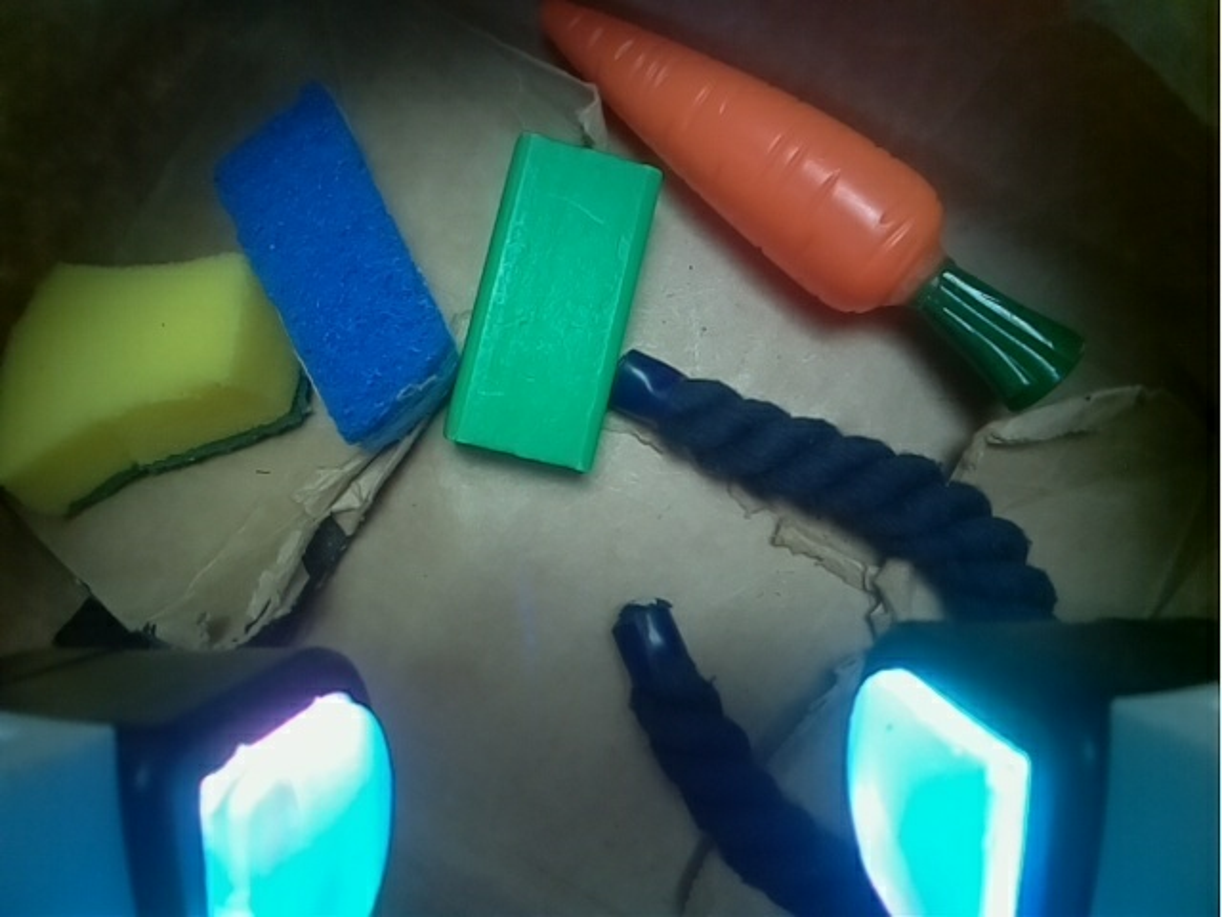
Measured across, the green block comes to 0.029 metres.
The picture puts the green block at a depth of 0.121 metres.
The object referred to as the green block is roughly 0.062 metres long.
